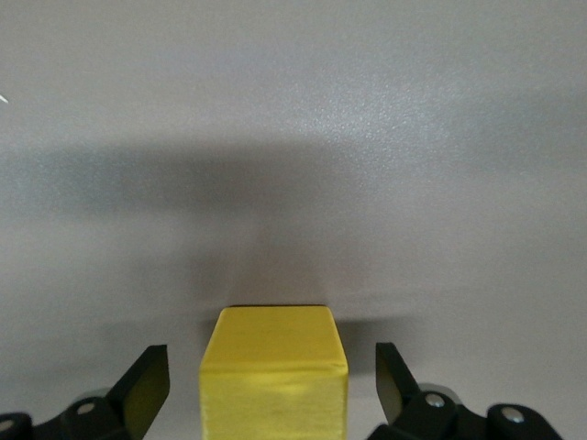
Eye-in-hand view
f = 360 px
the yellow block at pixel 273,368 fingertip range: 4.4 cm
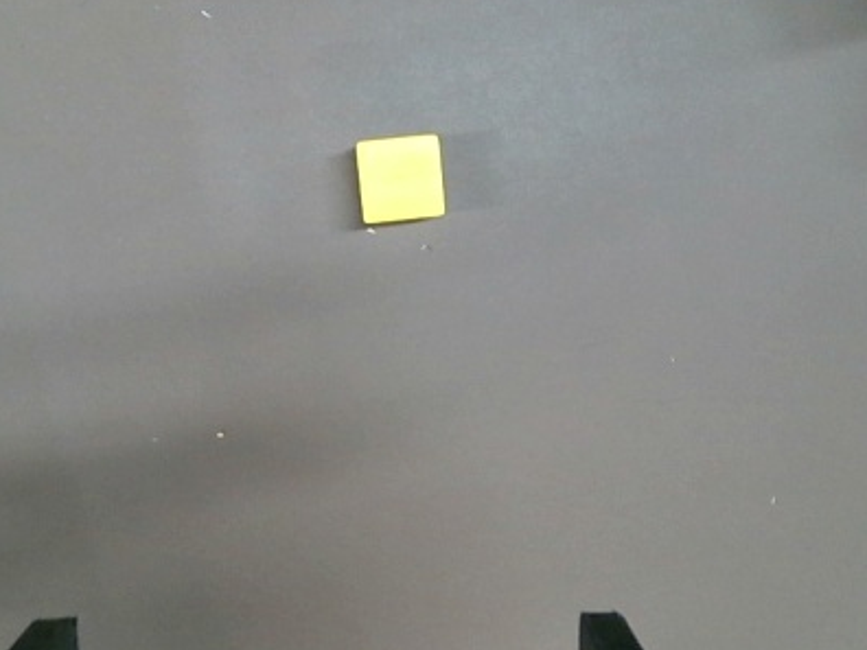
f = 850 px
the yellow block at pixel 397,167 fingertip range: 37.9 cm
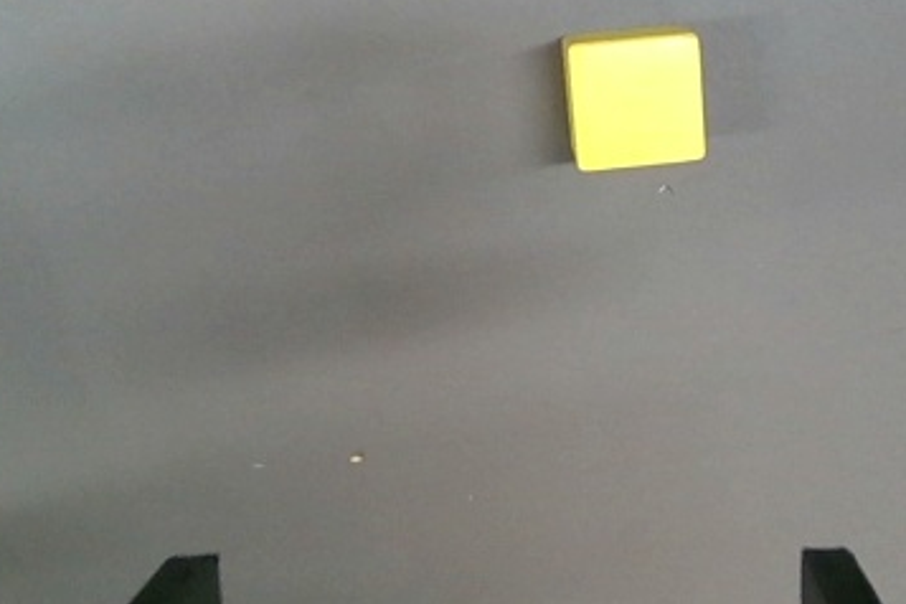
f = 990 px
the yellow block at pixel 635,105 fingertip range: 23.7 cm
